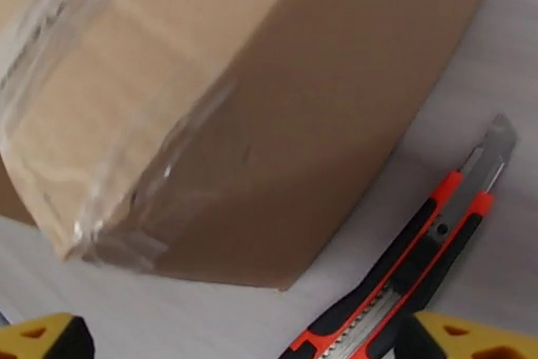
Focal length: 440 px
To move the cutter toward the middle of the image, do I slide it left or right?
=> Left.
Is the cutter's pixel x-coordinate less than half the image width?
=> No.
